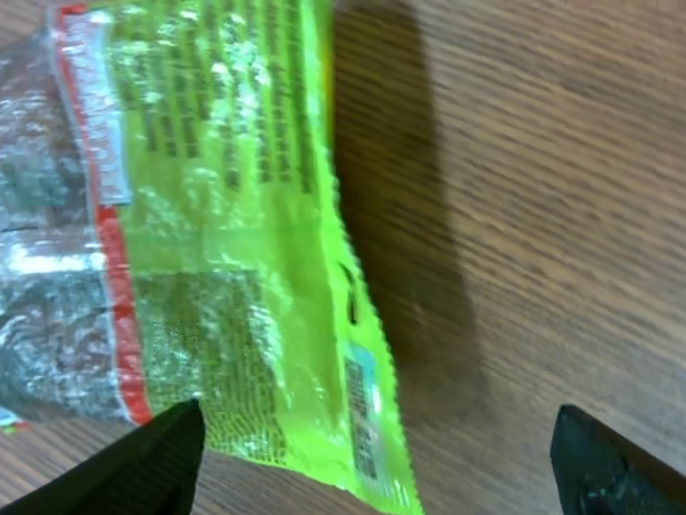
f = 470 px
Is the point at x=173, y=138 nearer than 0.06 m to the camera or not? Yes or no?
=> no
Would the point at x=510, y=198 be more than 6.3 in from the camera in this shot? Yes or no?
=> no
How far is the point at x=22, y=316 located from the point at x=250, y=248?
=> 85 mm
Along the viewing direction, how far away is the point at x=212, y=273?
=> 126 mm
